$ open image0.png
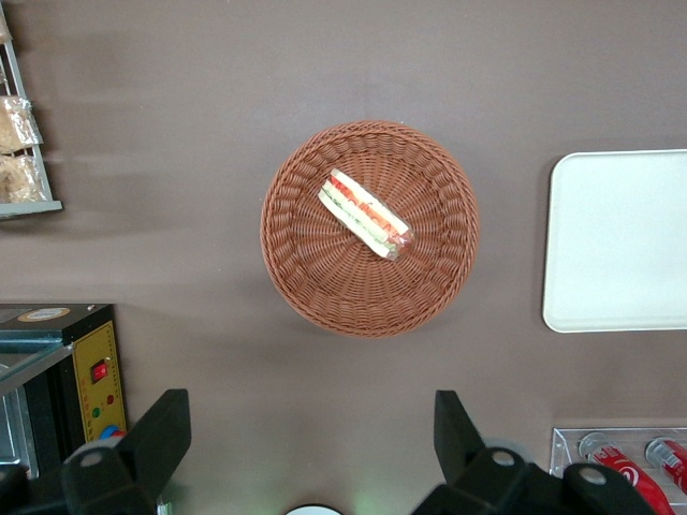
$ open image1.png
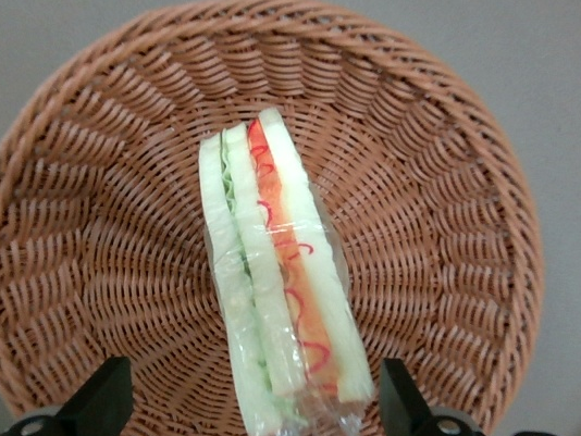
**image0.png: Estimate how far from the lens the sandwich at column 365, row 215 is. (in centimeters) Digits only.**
51.1

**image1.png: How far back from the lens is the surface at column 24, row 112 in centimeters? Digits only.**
20.1

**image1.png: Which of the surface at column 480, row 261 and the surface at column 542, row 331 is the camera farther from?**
surface at column 542, row 331

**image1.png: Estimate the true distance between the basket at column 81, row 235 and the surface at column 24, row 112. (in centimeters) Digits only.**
7.9

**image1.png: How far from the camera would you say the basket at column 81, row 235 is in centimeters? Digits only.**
25.1

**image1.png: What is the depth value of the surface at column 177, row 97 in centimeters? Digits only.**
23.1

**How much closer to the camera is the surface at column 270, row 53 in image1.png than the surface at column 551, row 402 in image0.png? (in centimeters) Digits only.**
45.3

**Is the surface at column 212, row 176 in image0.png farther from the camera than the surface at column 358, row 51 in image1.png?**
Yes.

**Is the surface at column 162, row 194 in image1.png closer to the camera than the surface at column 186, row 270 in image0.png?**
Yes.

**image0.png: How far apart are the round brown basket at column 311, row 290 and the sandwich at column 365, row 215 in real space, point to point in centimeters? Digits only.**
15.9

